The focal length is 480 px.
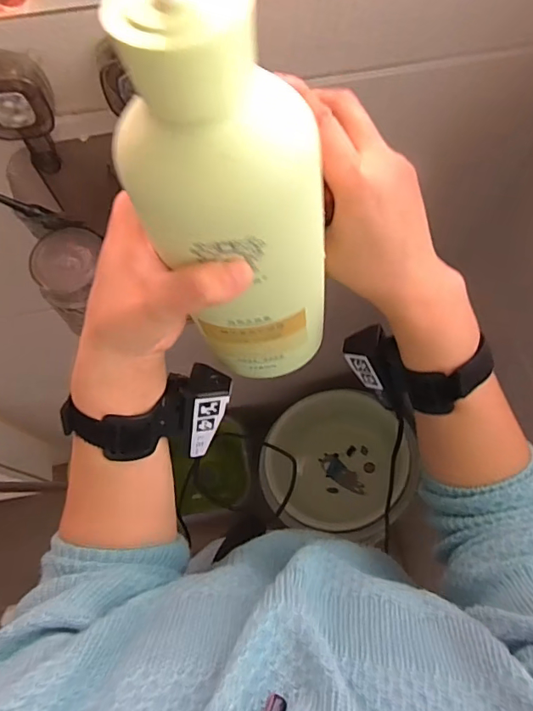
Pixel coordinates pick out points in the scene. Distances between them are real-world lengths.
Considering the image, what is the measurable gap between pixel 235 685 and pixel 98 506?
15.8 centimetres

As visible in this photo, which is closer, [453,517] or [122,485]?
[122,485]

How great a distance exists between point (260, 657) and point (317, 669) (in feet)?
0.095

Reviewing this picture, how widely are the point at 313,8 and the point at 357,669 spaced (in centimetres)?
44.6

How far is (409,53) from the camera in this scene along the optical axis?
41.4 centimetres

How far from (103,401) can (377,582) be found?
21.2 cm

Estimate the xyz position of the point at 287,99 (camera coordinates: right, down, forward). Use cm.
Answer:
(0.8, -10.0, 18.8)

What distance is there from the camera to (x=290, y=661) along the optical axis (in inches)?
9.67

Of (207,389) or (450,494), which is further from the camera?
(450,494)

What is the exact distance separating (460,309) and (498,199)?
0.422 meters

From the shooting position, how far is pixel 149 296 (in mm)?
235

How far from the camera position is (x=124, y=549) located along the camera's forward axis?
0.342 m

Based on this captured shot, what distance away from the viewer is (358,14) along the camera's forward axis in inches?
14.71

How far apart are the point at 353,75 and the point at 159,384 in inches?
12.59

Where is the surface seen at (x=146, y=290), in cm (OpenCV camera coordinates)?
(-5.9, -3.2, 23.6)

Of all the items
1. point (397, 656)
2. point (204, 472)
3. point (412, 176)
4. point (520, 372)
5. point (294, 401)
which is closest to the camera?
point (397, 656)

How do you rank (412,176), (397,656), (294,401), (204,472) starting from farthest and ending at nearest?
(204,472), (294,401), (412,176), (397,656)

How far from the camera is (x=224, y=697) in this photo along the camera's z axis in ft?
0.717

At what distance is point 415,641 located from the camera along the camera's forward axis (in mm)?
270

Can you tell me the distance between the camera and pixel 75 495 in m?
0.339

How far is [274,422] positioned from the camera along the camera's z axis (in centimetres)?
119.2

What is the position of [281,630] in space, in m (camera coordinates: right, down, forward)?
(0.008, 0.145, 0.254)
